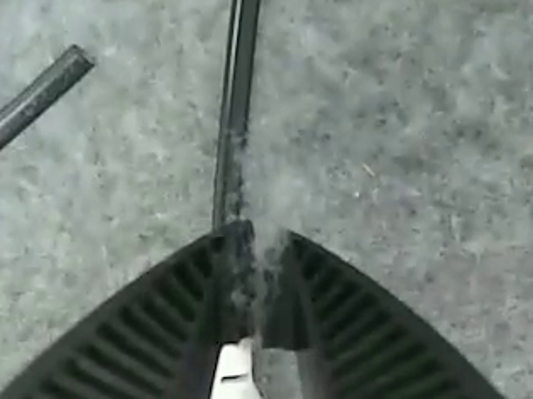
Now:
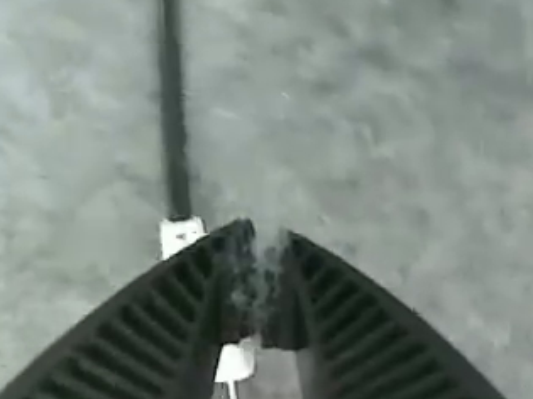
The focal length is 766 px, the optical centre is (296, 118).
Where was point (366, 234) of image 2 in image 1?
hidden
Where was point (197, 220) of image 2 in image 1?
hidden
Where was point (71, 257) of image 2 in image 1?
hidden
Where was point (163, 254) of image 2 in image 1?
hidden
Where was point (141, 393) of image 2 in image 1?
on the gripper
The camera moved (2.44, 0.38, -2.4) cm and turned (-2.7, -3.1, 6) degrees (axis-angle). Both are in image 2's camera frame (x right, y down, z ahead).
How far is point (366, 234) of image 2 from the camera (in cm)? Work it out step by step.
Same point in image 1: hidden, so can't triangulate
Estimated depth ≈ 18.1 cm
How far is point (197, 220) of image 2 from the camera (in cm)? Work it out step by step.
Same point in image 1: hidden, so can't triangulate
Estimated depth ≈ 17.9 cm
